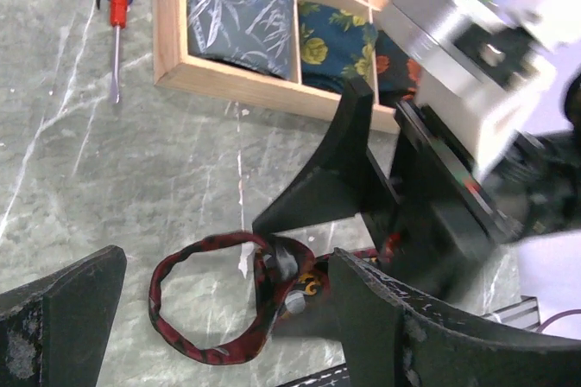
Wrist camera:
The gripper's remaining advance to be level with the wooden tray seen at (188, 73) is 17 centimetres.
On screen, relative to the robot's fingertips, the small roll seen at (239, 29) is higher.
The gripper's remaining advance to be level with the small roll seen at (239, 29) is 19 centimetres.
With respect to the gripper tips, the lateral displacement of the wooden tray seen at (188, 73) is 3 centimetres to the left.
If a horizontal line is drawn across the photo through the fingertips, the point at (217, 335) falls below it.
